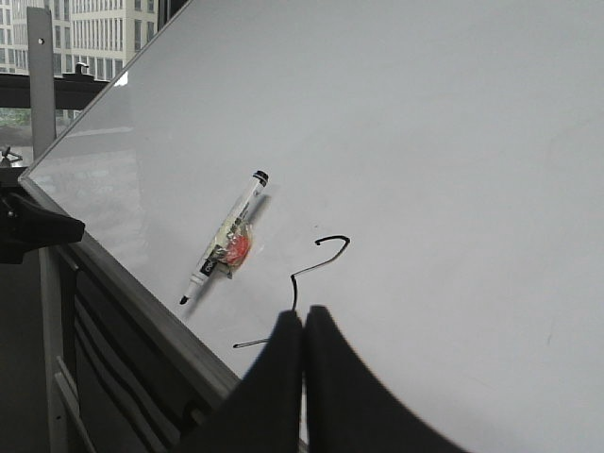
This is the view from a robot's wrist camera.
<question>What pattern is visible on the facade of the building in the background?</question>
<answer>A regular grid of windows</answer>
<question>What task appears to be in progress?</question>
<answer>Handling items on a white surface</answer>
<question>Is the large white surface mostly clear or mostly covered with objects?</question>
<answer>The large white surface is mostly clear.</answer>
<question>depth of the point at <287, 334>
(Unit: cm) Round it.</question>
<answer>Around 10 centimetres.</answer>
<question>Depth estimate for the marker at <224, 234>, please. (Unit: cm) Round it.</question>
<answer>Close to 41 centimetres.</answer>
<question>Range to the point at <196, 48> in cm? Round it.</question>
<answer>Around 75 centimetres.</answer>
